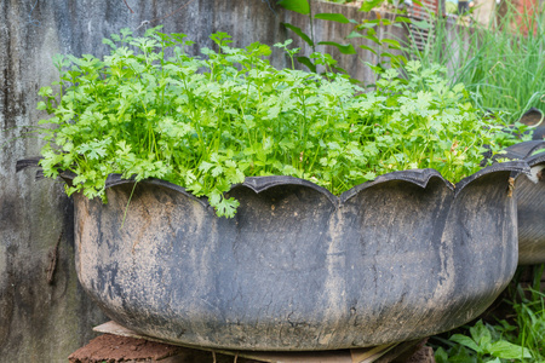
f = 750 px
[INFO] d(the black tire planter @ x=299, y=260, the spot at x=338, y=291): 7 cm
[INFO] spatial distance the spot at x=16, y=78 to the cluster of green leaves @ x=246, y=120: 47 cm
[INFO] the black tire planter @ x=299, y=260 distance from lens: 99 cm
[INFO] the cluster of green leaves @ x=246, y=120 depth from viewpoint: 102 cm
